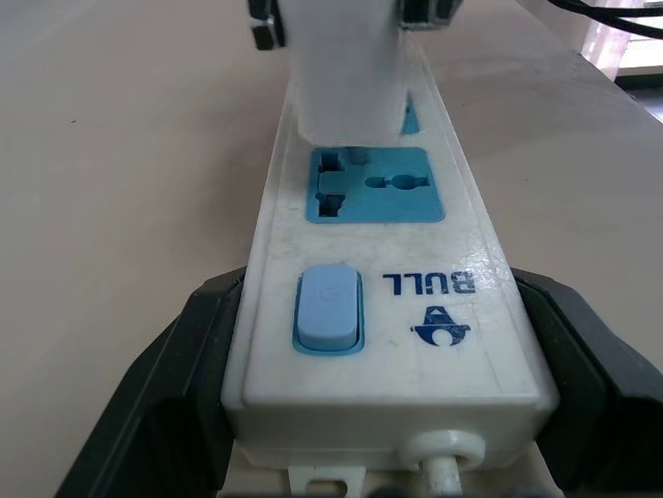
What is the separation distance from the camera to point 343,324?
73 millimetres

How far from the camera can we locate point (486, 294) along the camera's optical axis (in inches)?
3.11

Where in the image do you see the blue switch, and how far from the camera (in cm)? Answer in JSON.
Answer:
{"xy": [328, 307], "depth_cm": 7.5}

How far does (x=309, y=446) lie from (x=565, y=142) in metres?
0.172

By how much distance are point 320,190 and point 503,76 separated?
17.6 centimetres

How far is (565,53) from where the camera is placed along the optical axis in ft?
0.796

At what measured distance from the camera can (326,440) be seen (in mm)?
74

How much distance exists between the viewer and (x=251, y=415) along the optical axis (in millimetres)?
68

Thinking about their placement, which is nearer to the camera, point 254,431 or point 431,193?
point 254,431

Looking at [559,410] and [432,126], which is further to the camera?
[432,126]

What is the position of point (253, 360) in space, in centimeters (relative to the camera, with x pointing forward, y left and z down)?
(7.1, 1.4, 1.9)

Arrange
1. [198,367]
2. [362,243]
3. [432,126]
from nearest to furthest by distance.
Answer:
[198,367] → [362,243] → [432,126]

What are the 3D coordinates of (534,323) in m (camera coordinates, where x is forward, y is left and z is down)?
(0.077, -0.038, 0.014)

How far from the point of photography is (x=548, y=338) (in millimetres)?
72

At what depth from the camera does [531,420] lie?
0.068 meters

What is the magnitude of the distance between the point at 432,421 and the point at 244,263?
8.3 cm

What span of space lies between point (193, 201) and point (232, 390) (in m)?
0.108

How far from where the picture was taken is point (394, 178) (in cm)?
10.8
